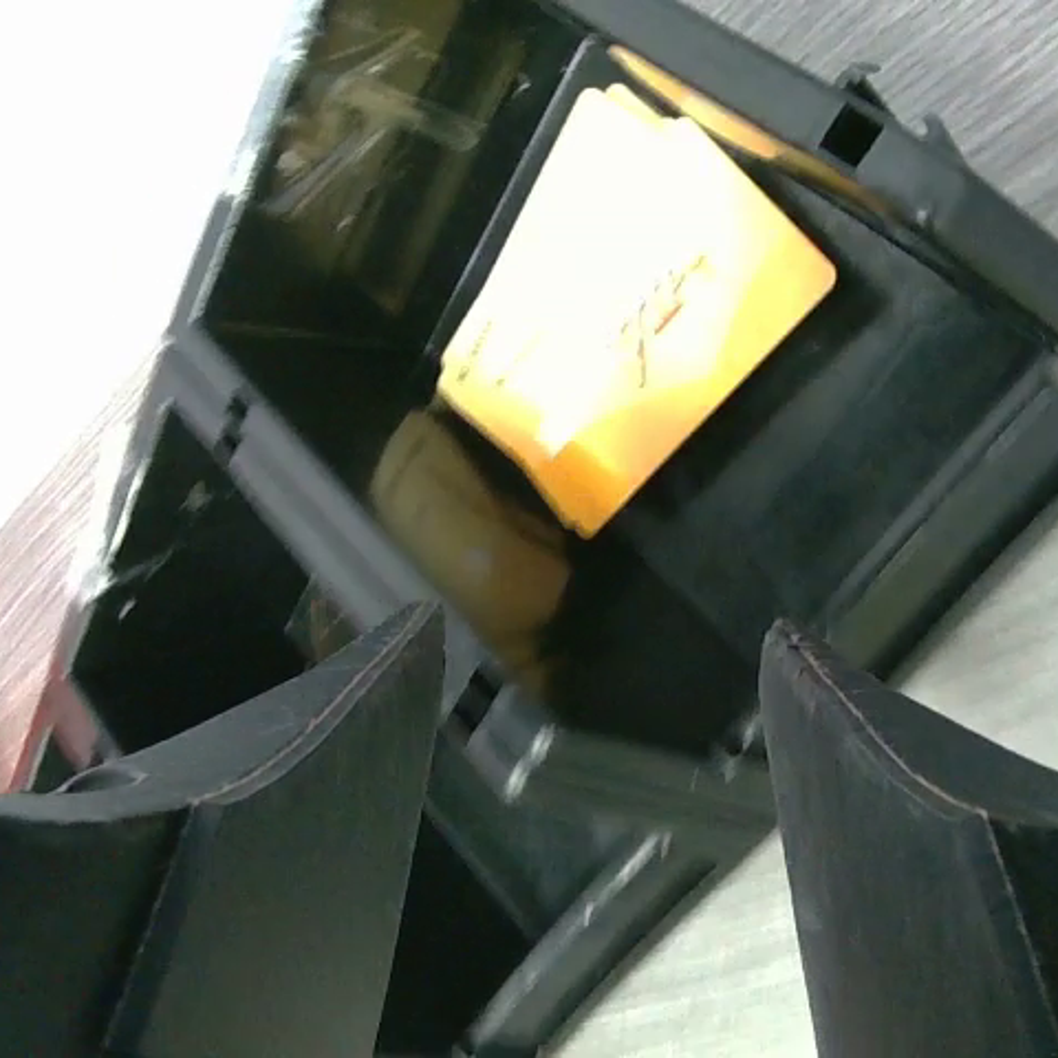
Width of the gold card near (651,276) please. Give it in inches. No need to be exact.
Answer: I'd put it at 4 in.
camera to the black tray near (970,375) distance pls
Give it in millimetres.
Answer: It's 185 mm away.
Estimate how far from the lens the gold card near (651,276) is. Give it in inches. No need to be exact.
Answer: Looks like 8 in.
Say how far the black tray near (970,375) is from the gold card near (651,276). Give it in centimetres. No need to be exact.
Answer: roughly 7 cm
